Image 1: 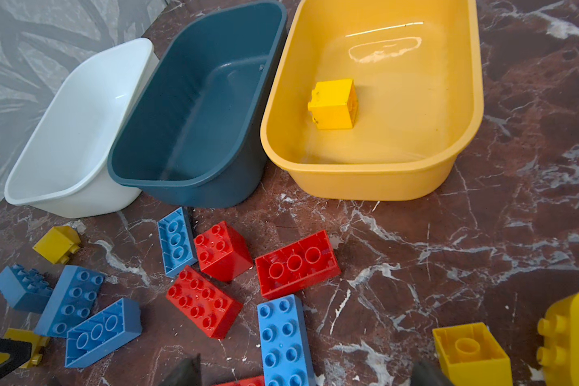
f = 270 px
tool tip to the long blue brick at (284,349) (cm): 11.1
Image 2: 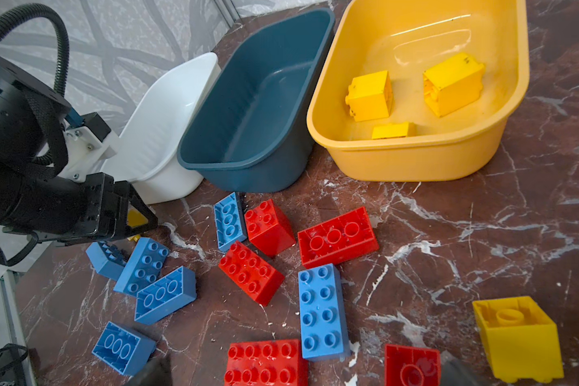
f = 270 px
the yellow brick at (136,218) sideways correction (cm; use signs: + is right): -20.9
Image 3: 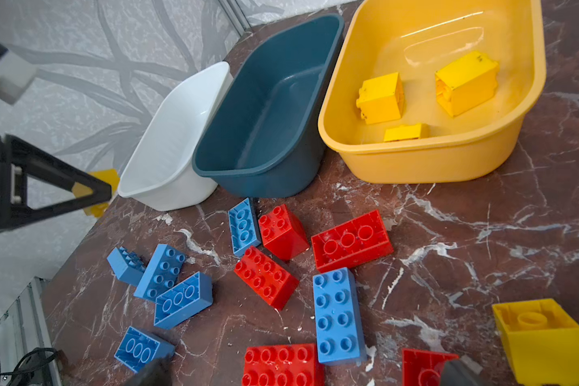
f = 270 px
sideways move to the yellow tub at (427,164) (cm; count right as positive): 10.1
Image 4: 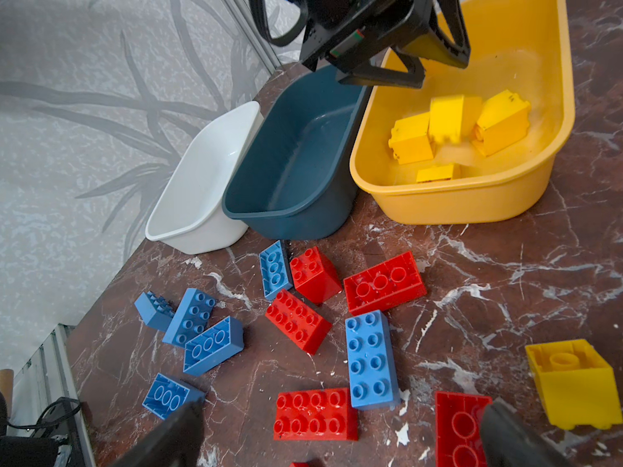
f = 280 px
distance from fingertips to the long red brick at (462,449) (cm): 11.4
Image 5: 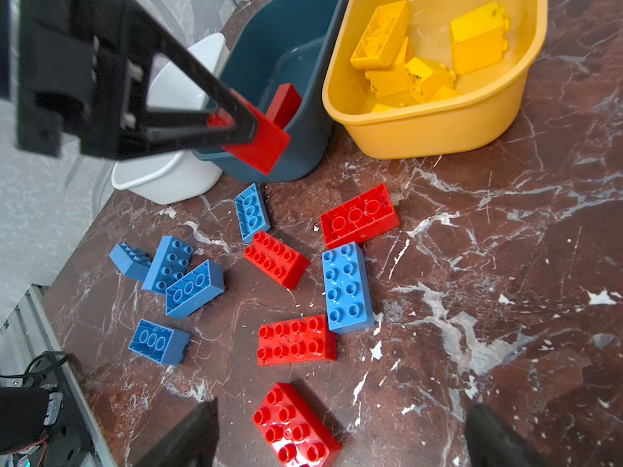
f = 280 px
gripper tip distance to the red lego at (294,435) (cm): 12.7
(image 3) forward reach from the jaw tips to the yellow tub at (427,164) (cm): 14.4
